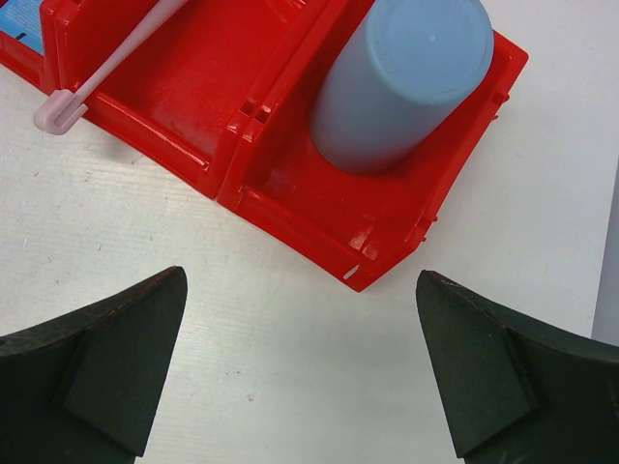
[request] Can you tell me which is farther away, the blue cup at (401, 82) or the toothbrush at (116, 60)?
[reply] toothbrush
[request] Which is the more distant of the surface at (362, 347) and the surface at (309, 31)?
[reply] surface at (362, 347)
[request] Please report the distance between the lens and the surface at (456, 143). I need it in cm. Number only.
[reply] 22.8
